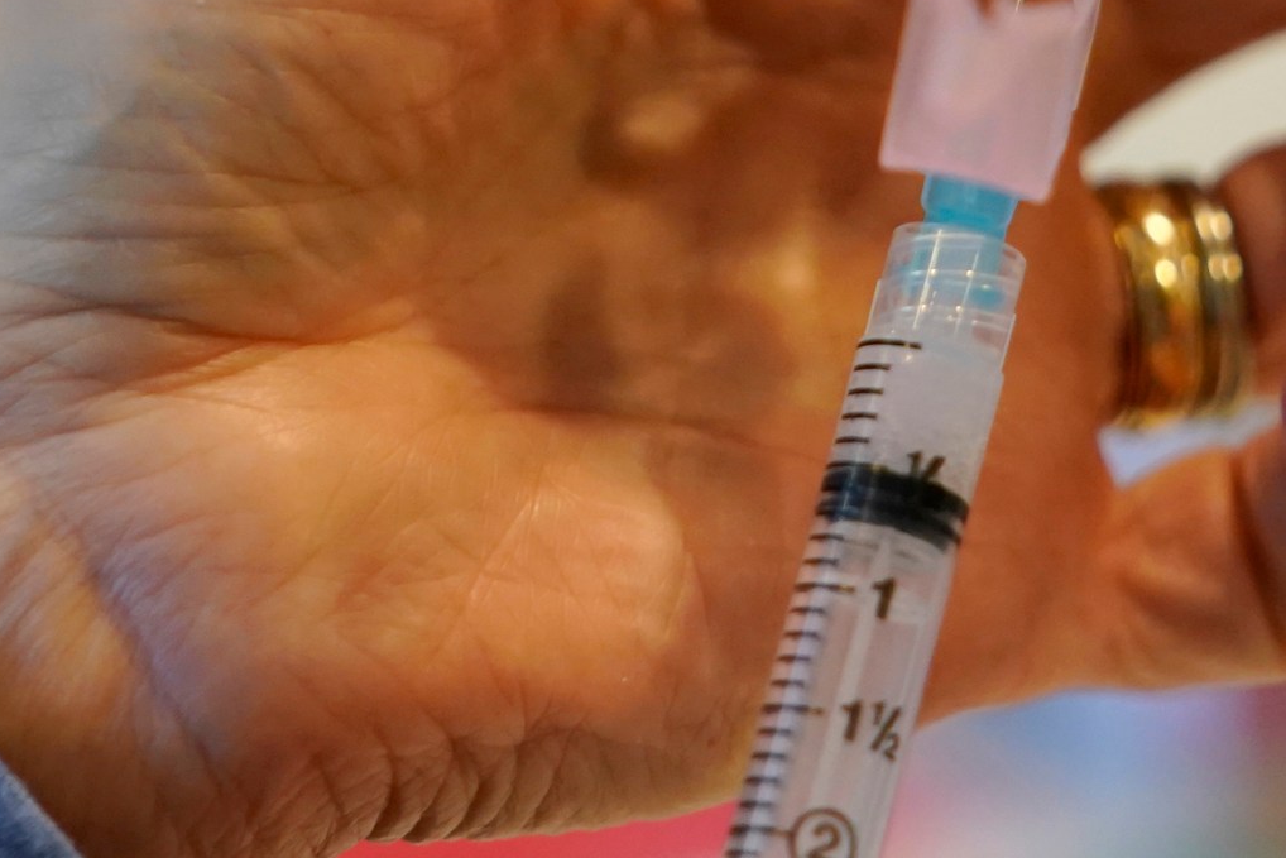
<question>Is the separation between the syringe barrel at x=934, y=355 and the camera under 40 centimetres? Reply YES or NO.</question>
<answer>YES.</answer>
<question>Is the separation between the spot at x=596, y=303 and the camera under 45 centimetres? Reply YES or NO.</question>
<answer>YES.</answer>
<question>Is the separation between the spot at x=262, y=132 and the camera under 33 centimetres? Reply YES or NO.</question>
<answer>YES.</answer>
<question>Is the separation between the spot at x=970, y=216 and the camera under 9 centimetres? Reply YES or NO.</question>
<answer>NO.</answer>
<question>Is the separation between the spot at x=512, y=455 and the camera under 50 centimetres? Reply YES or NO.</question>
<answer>YES.</answer>
